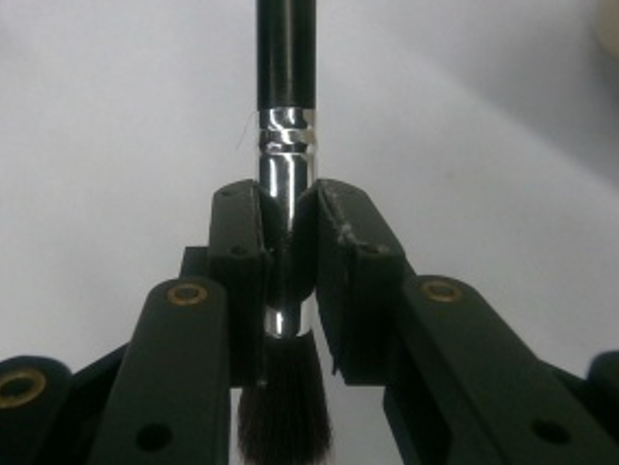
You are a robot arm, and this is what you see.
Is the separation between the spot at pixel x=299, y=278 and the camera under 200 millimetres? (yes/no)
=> yes
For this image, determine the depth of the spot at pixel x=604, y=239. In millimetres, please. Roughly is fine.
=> 149 millimetres
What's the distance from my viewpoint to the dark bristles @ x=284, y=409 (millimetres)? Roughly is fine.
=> 90 millimetres
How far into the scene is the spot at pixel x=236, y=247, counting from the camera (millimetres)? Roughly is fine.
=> 76 millimetres
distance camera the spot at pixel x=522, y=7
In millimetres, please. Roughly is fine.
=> 165 millimetres
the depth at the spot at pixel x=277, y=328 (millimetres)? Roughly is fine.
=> 91 millimetres
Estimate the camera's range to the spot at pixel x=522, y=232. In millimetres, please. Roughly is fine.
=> 153 millimetres
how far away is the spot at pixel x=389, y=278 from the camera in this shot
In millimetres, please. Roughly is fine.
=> 76 millimetres
